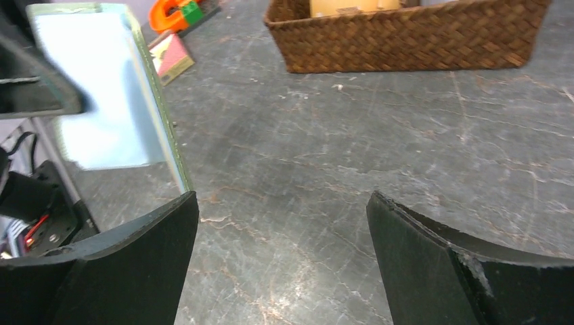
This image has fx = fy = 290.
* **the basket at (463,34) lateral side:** Right
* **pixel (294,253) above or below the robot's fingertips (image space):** Below
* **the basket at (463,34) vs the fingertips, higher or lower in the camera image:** Higher
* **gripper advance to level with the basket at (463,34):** 0.171 metres
